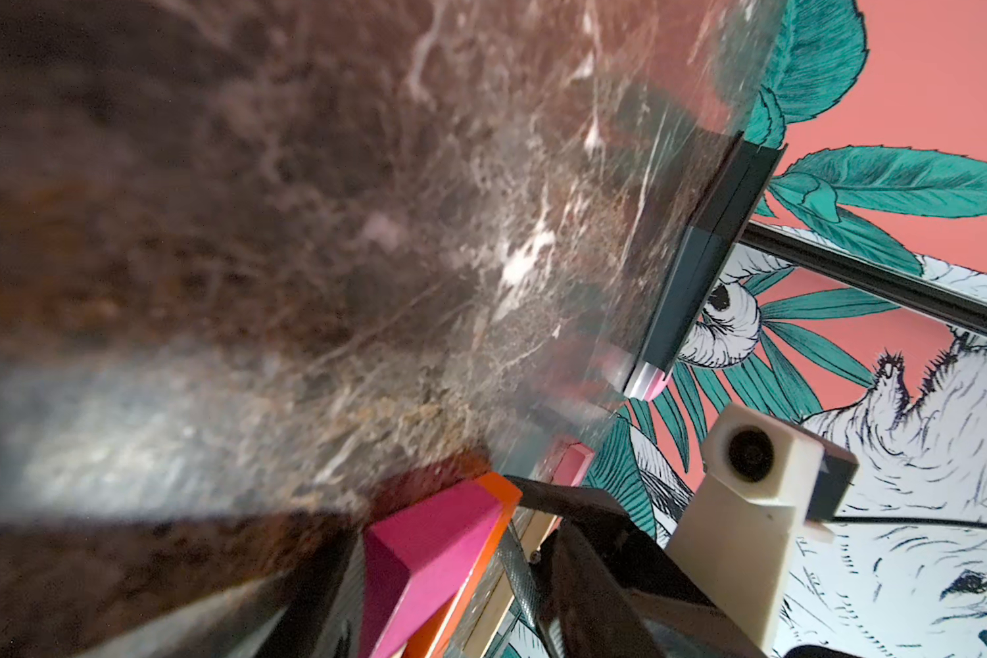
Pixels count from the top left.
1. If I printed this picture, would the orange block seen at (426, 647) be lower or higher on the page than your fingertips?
lower
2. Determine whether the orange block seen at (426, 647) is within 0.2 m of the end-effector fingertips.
yep
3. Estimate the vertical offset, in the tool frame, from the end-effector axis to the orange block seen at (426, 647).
0.079 m down
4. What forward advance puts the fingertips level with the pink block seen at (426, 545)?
0.007 m
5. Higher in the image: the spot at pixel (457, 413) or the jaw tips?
the spot at pixel (457, 413)
